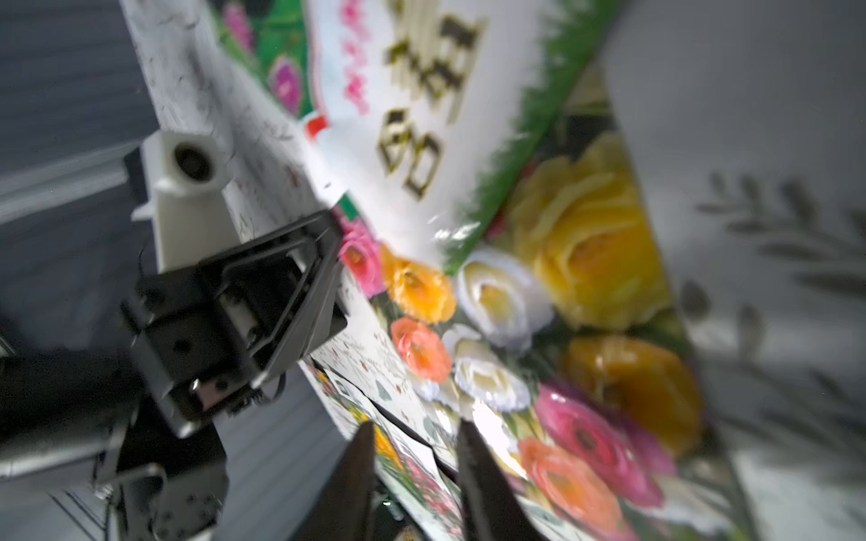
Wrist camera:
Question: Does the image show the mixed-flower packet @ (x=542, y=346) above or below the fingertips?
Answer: Above.

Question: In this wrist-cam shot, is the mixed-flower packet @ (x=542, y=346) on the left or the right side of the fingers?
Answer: Right.

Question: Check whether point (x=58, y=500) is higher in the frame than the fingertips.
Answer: No.

